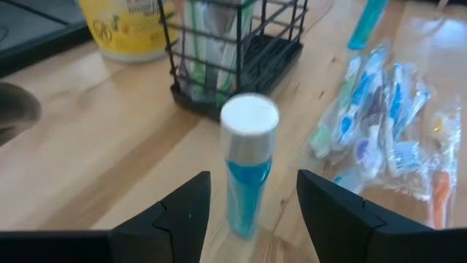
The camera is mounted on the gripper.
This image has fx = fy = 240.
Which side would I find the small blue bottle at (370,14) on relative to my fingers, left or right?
right
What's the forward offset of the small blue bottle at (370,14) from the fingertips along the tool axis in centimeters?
roughly 22 cm
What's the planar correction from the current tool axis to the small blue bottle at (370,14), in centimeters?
right 15 cm, then up 9 cm
